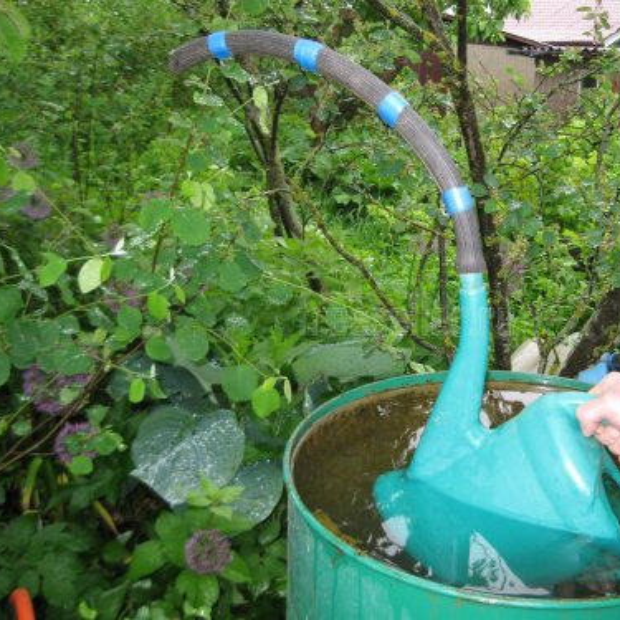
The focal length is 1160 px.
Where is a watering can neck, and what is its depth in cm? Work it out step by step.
Pixel: (458, 389)
Endpoints: (432, 475), (481, 275)
Size in the image = √((481 − 432)² + (475 − 275)²) = 206 px
Physical size ≈ 23.5 cm
Depth = focal length × physical size ÷ size in the image = 1160 × 23.5 ÷ 206 = 132.3 cm
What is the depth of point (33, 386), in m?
1.574
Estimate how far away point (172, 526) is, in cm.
155.5
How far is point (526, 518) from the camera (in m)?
1.241
